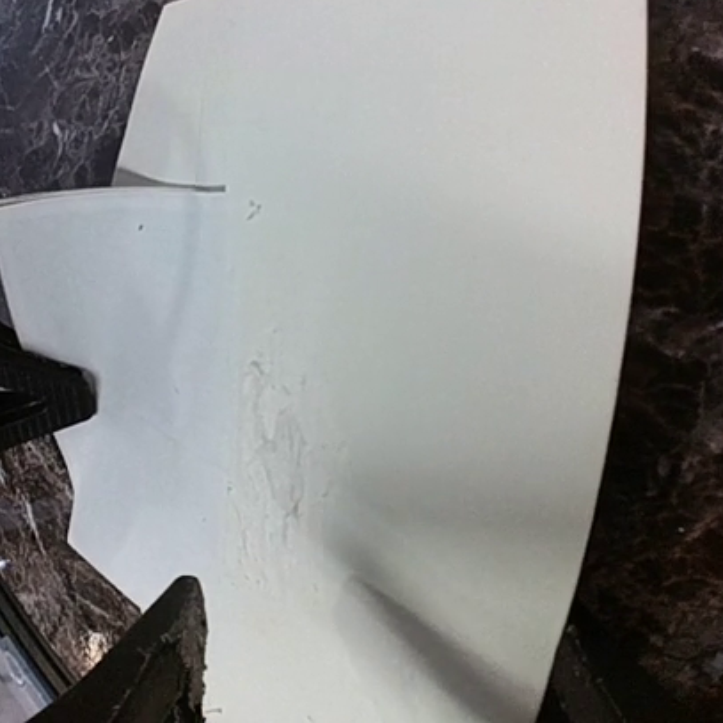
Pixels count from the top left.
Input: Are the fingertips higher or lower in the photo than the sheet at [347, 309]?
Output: lower
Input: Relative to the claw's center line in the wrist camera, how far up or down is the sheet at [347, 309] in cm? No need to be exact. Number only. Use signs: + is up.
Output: 4
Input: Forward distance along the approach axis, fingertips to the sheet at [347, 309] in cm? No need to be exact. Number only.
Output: 4
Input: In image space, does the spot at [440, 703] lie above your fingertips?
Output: no
